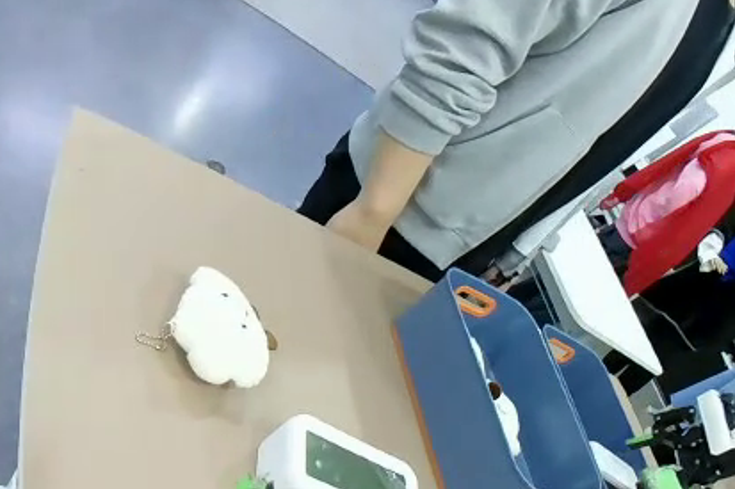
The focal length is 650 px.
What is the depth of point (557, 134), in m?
0.784
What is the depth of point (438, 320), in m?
0.697
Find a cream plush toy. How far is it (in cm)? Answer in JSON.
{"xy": [218, 329], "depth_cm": 46.3}
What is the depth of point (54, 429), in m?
0.350
